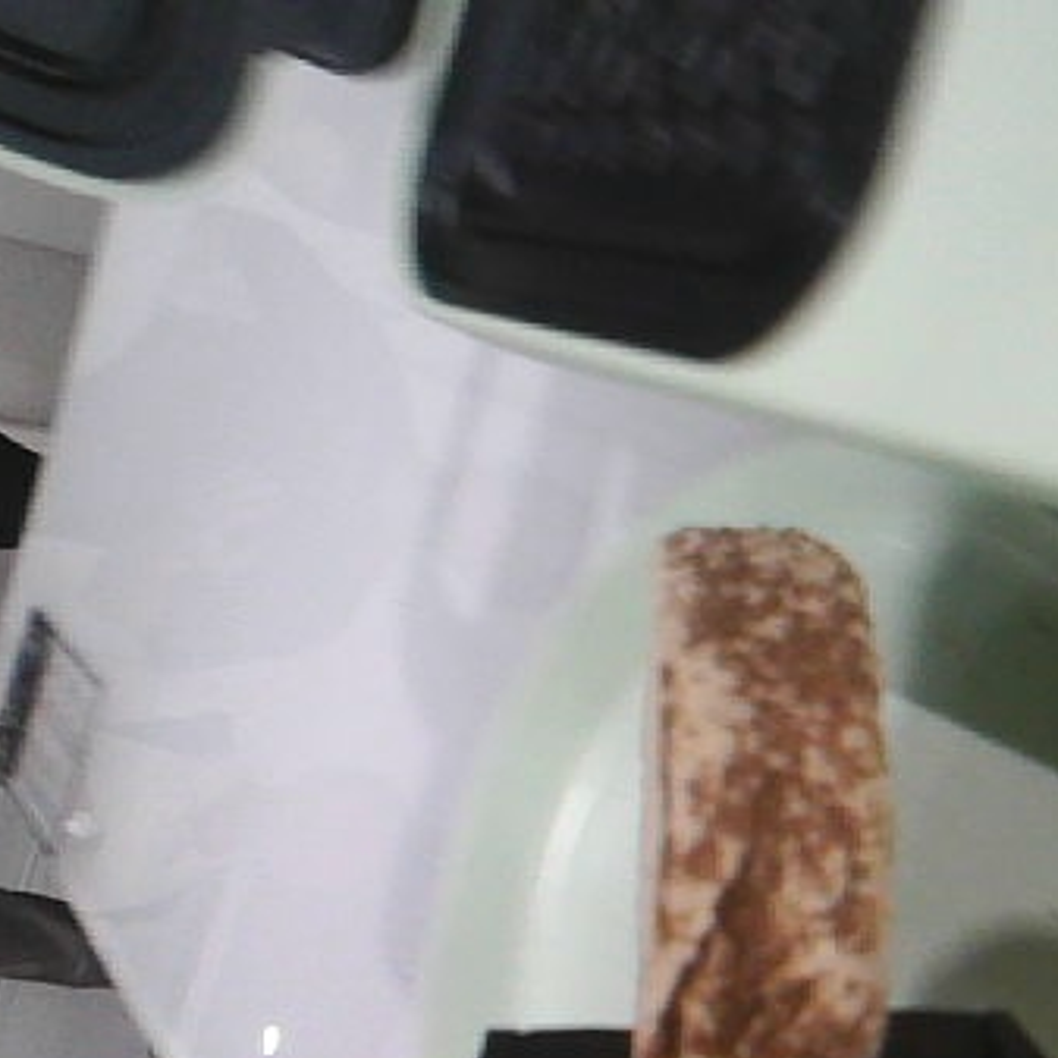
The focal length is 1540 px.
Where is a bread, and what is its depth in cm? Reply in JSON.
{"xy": [770, 808], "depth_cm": 9.2}
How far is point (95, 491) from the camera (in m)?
0.622
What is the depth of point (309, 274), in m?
0.482
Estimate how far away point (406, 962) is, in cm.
35.6
